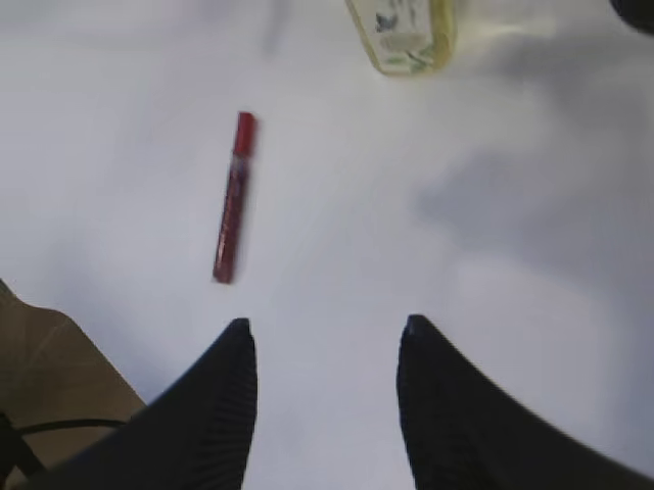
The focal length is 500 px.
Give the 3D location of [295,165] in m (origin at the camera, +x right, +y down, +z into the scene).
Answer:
(-0.026, -0.046, 0.382)

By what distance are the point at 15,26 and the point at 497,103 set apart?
0.456m

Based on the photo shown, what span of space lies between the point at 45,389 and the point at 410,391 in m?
1.497

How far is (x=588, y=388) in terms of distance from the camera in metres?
0.305

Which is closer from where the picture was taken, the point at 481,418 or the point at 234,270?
the point at 481,418

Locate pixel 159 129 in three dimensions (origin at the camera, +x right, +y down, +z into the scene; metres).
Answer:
(-0.142, -0.081, 0.423)

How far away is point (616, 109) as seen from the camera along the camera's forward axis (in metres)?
0.323

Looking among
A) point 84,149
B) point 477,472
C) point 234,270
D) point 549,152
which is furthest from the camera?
point 84,149

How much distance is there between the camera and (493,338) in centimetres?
32.4

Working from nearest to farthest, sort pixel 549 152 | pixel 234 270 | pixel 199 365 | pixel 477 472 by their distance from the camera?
pixel 477 472 < pixel 199 365 < pixel 549 152 < pixel 234 270

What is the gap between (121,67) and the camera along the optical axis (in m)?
0.444

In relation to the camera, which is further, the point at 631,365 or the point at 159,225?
the point at 159,225

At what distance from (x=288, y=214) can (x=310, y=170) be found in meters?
0.037

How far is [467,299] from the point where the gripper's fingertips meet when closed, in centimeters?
23.1

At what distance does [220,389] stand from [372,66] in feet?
1.077

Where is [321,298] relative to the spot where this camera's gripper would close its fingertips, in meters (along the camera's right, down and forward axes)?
(-0.005, 0.027, 0.239)

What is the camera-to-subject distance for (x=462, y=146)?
0.348 m

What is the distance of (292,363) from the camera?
359 mm

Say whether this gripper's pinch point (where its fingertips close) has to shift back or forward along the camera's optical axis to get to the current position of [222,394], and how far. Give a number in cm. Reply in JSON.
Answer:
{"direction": "back", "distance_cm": 3.4}

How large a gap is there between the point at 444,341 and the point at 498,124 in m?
0.273

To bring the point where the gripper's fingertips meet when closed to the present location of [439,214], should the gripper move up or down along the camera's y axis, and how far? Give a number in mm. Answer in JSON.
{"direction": "up", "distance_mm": 33}

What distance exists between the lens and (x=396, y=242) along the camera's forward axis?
0.351 meters

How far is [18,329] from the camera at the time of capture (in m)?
1.393

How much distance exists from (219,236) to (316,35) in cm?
17.4

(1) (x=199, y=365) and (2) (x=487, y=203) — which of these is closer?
(1) (x=199, y=365)

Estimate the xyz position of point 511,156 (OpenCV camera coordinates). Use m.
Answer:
(0.122, -0.046, 0.338)

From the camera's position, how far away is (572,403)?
306 millimetres
